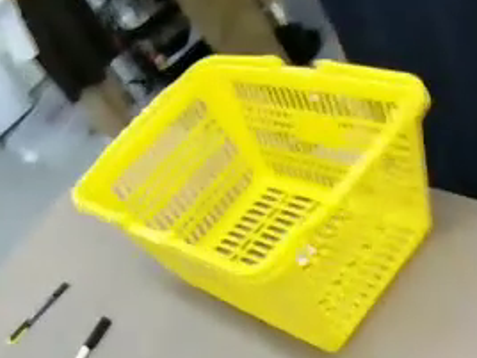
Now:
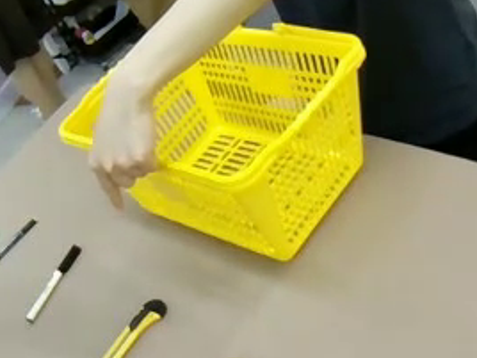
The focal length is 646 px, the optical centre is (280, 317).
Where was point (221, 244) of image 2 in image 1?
[262, 326]
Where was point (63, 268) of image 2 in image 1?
[90, 343]
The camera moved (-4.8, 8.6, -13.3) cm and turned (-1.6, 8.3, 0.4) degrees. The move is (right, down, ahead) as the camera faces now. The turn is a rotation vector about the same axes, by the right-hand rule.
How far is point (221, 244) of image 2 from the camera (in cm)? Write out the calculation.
Match in image 1: (262, 326)
Lens distortion: small
With the camera's turn undone = (262, 326) rotated by (1.6, -8.3, -0.4) degrees = (167, 308)
Disparity in y = 308 − 244 = 64 px
Pixels from centre = 308 − 317 = -9 px
Depth = (focal length × move down − pixels from centre × move ahead) ÷ disparity = (646 × 8.6 − (-9) × (-13.3)) ÷ 64 = (5555.6 − 119.7) ÷ 64 = 5435.9 ÷ 64 = 84.9 cm
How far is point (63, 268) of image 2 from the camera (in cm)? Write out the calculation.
Match in image 1: (90, 343)
Lens distortion: too large to triangulate
Depth ≈ 93.2 cm
